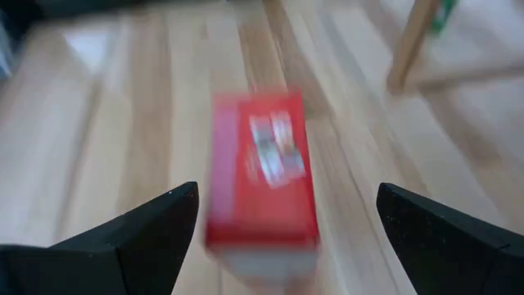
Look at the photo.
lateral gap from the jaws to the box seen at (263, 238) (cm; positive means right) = -1.1
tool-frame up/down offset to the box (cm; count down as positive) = 0.2
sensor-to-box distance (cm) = 8.7
